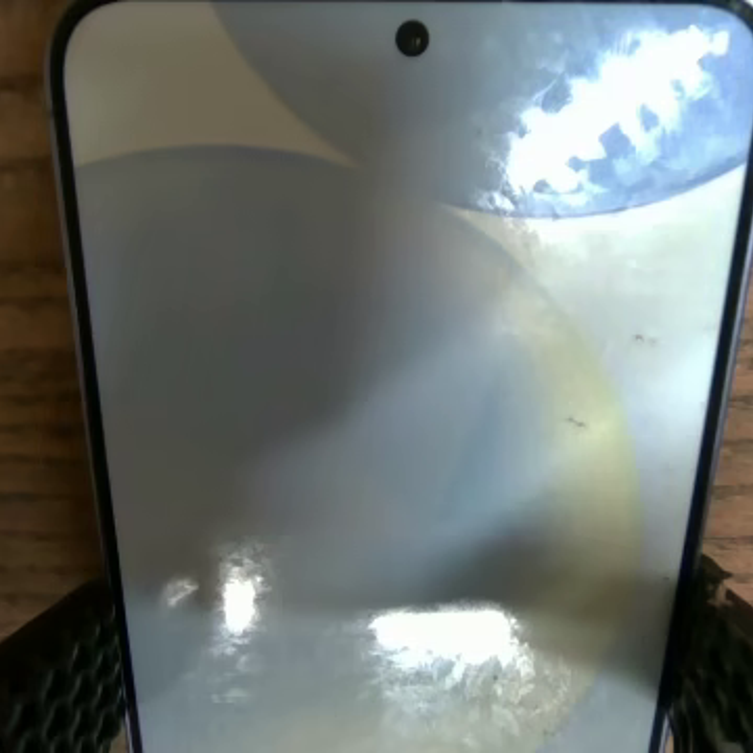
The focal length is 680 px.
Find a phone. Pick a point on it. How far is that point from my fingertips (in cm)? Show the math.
Where the fingertips would meet: pixel (362, 618), depth ≈ 9.5 cm
Phone: pixel (413, 197), depth ≈ 7.0 cm
Forward = object depth - fingertip depth = 7.0 - 9.5 = -2.5 cm
Right of the fingertips ≈ 0.5 cm
Down from the fingertips ≈ -5.2 cm
Distance = sqrt(forward^2 + right^2 + down^2) = sqrt((-2.5)^2 + 0.5^2 + (-5.2)^2) = 5.8 cm
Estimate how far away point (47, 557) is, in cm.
9.5
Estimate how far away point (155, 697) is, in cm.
9.1
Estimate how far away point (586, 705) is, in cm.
9.0
